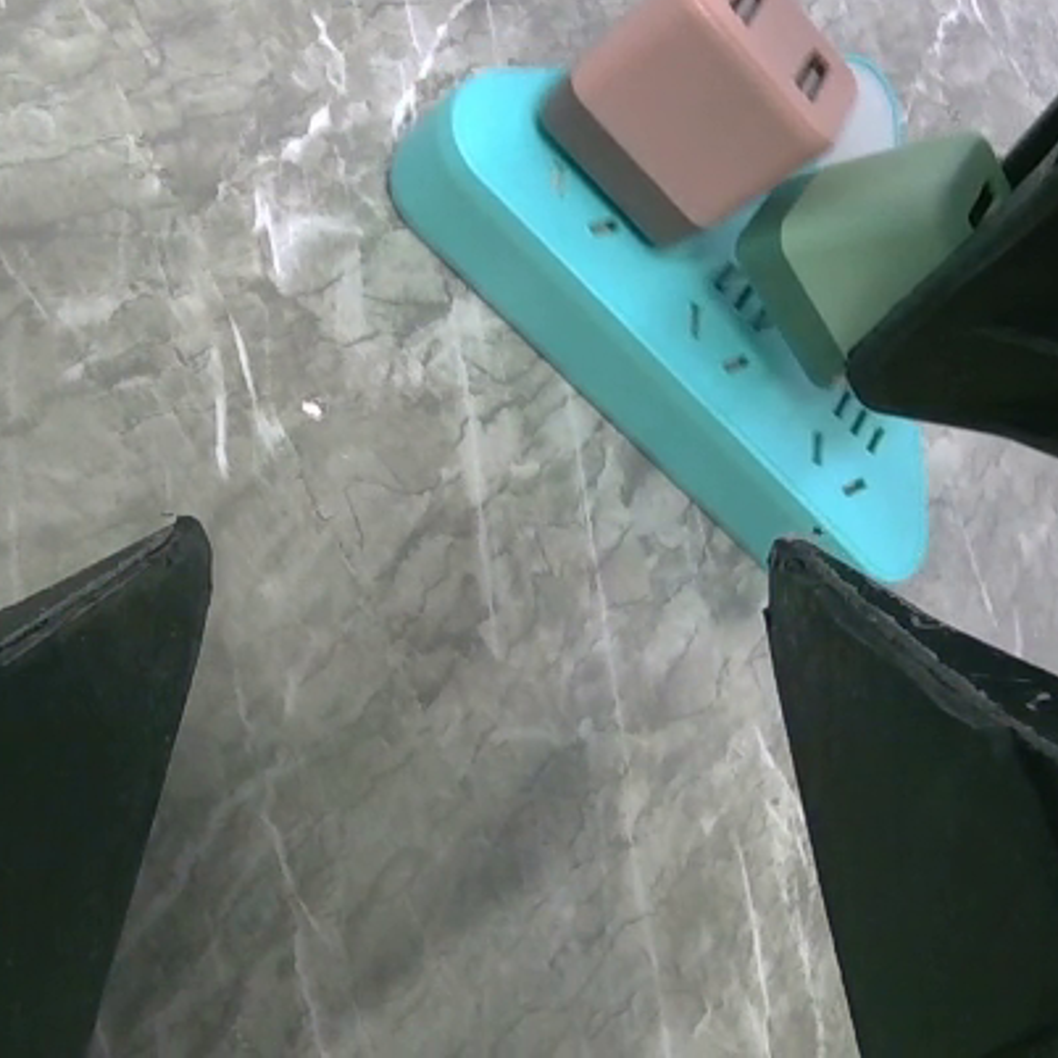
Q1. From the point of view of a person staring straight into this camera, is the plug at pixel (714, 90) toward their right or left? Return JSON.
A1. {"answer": "left"}

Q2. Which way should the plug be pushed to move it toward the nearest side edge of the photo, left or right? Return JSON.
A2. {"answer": "right"}

